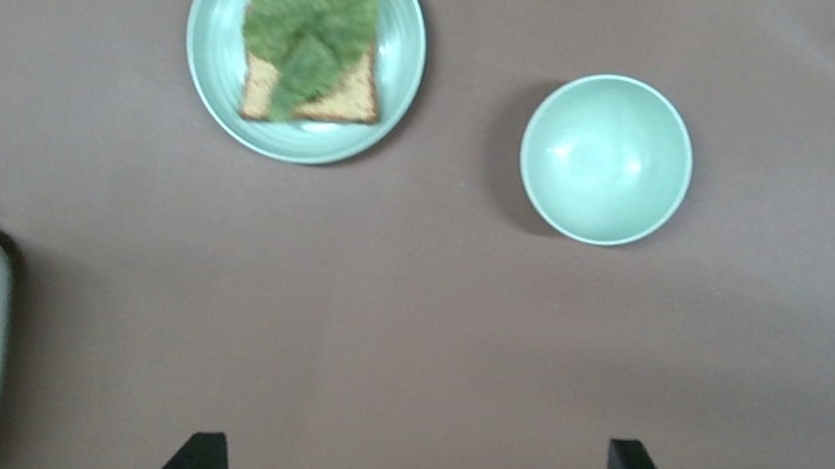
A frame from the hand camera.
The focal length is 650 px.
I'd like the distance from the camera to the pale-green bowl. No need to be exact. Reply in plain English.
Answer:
Estimated at 55 cm.
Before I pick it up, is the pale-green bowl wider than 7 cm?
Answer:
yes
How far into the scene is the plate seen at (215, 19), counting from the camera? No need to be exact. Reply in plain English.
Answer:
Maybe 55 cm.
